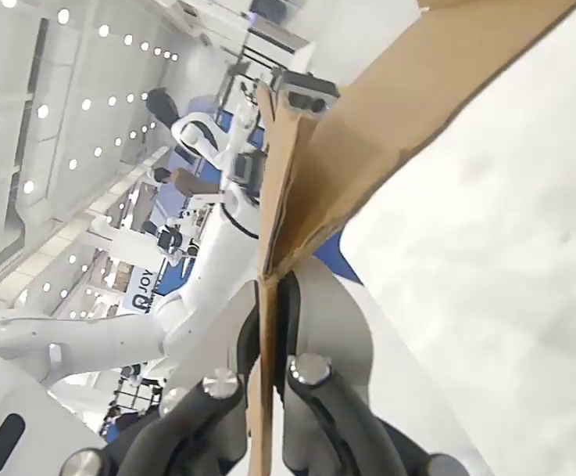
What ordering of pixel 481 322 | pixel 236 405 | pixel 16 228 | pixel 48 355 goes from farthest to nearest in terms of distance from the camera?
pixel 16 228 → pixel 48 355 → pixel 481 322 → pixel 236 405

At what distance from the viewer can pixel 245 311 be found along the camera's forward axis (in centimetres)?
10.9

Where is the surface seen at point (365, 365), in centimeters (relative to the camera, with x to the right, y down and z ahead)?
(2.1, 3.3, 9.6)

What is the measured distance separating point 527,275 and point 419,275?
0.544 ft

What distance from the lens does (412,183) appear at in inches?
26.98

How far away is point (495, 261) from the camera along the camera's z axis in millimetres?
447

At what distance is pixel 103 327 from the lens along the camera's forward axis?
619 mm

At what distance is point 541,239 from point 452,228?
13.6 centimetres

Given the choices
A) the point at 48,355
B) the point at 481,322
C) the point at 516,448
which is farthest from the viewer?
the point at 48,355

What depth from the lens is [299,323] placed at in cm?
10.0

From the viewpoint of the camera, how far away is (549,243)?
1.303 feet

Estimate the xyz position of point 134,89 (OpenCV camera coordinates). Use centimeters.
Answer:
(-283.4, -281.9, 723.7)

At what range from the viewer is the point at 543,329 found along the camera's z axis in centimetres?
36.1

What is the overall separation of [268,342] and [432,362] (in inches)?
16.48

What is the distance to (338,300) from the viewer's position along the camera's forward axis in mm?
105

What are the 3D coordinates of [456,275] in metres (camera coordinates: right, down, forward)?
(0.217, 0.049, 0.493)

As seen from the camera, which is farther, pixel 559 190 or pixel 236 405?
pixel 559 190

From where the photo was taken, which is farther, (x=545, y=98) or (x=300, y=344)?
(x=545, y=98)

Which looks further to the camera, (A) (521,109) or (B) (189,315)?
(B) (189,315)

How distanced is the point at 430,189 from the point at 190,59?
768.2 cm

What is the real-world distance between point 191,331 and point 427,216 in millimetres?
437

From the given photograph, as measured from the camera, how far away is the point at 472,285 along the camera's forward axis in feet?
1.516

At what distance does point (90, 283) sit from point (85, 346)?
245.58 inches
